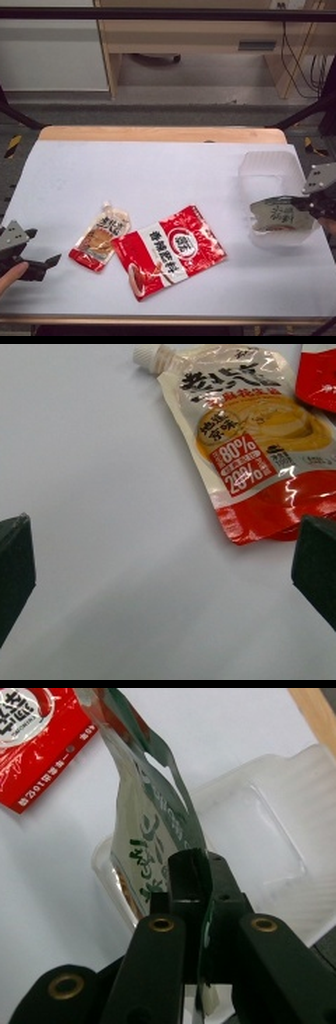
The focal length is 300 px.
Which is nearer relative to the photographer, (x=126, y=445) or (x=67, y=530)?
(x=67, y=530)

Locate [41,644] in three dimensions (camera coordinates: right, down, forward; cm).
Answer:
(-5.4, 5.7, 12.5)

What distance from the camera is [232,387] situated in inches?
7.49

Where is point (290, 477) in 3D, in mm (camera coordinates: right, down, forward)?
(56, -16, 148)

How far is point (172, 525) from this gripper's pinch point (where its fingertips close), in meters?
0.044

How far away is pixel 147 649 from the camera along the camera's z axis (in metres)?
0.126

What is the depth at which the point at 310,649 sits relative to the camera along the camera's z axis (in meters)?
0.129

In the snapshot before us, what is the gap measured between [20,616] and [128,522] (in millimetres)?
68

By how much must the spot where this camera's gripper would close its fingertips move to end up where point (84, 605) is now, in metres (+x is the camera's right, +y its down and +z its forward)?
(-0.033, 0.035, 0.020)

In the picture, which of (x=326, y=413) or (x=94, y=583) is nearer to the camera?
(x=94, y=583)

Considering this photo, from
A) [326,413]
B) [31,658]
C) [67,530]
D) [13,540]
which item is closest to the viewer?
[13,540]

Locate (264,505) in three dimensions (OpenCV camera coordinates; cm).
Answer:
(4.4, -0.3, 14.7)

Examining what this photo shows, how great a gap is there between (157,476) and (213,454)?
0.033 meters

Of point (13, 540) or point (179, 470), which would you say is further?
point (179, 470)

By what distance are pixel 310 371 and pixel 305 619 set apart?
155mm

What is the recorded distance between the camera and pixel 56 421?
19.7 cm

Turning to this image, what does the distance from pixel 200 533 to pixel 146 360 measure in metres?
0.135

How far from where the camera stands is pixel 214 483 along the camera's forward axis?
0.160 m

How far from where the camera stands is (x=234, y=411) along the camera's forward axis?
0.176 meters

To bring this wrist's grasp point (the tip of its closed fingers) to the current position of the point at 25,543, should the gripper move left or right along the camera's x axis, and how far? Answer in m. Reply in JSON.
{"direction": "left", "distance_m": 0.036}

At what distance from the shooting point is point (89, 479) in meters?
0.172

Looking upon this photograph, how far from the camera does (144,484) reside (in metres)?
0.170

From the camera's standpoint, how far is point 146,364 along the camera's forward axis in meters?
0.215

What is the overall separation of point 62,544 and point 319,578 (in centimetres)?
11.3

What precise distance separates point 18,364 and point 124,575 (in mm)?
201

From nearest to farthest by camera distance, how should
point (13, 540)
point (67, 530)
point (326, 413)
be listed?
point (13, 540) < point (67, 530) < point (326, 413)

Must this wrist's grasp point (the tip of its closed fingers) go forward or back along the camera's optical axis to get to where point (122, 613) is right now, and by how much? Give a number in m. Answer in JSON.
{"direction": "forward", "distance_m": 0.019}
